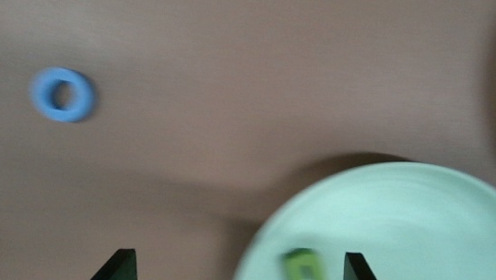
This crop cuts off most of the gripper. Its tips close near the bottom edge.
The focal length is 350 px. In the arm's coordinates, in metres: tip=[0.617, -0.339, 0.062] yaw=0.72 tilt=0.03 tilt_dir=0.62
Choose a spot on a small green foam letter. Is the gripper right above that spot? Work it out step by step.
Small green foam letter: at (303, 265)
Where the gripper would land: (244, 221)
Error right in the image: about 0.037 m
Error up in the image: about -0.023 m
Image right, in the arm's axes = (cos(yaw), sin(yaw)) = (cos(0.72), sin(0.72)) = (0.752, 0.659)
Image up, in the arm's axes = (-sin(yaw), cos(yaw)) = (-0.659, 0.752)
Move = error right * image right + error up * image up = 0.037 * (0.752, 0.659) + (-0.023) * (-0.659, 0.752) = (0.043, 0.007) m
Goal = tip + move = (0.617, -0.339) + (0.043, 0.007) = (0.660, -0.332) m
Distance to move = sqrt(0.043^2 + 0.007^2) = 0.044 m
Lined up (within 0.02 m)? 0.044 >= 0.02, so no
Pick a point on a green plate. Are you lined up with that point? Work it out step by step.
Green plate: at (443, 240)
Where the gripper would land: (244, 221)
Error right in the image: about 0.129 m
Error up in the image: about -0.014 m
Image right, in the arm's axes = (cos(yaw), sin(yaw)) = (cos(0.72), sin(0.72)) = (0.752, 0.659)
Image up, in the arm's axes = (-sin(yaw), cos(yaw)) = (-0.659, 0.752)
Move = error right * image right + error up * image up = 0.129 * (0.752, 0.659) + (-0.014) * (-0.659, 0.752) = (0.106, 0.074) m
Goal = tip + move = (0.617, -0.339) + (0.106, 0.074) = (0.723, -0.265) m
Distance to move = sqrt(0.106^2 + 0.074^2) = 0.129 m
Lined up (within 0.02 m)? 0.129 >= 0.02, so no
